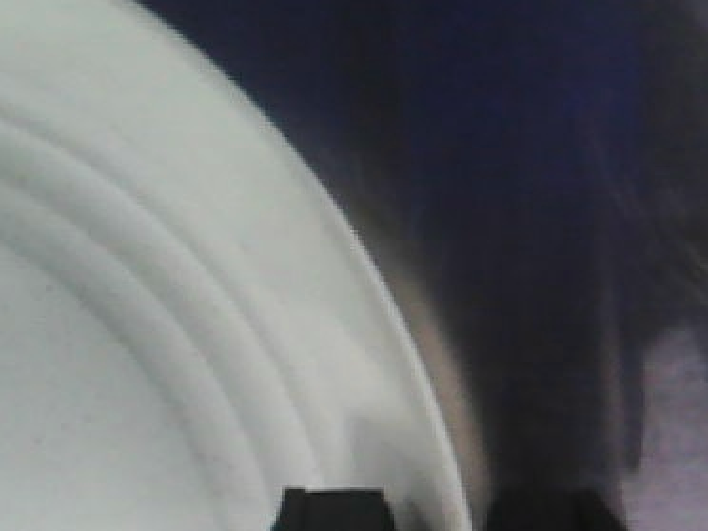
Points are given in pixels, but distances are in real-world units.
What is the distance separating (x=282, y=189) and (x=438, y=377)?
0.120 ft

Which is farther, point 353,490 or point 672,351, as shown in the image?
point 672,351

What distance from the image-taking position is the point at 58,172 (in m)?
0.14

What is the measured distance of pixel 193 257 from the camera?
5.26 inches

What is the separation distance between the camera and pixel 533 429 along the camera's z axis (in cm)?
14.3

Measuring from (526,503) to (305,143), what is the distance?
65 millimetres

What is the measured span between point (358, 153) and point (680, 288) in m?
0.05

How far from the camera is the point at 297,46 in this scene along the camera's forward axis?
14.3 centimetres

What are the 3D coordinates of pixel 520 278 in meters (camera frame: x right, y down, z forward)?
(0.026, 0.002, 0.144)

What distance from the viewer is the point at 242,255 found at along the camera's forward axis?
0.429 ft

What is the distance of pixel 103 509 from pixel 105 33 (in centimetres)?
7.0

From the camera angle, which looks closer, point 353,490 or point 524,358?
point 353,490

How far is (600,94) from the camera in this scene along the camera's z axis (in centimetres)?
13.9

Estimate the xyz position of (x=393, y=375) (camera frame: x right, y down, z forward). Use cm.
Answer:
(0.5, 1.5, 12.8)

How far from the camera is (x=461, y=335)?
0.468 ft

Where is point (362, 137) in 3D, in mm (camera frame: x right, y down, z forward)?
(1, -19, 144)

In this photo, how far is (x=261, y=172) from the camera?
130mm

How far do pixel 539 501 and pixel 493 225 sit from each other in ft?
0.17

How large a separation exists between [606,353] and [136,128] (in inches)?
3.00

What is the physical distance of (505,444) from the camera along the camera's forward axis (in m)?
0.14

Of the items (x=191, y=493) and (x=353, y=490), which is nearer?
(x=353, y=490)
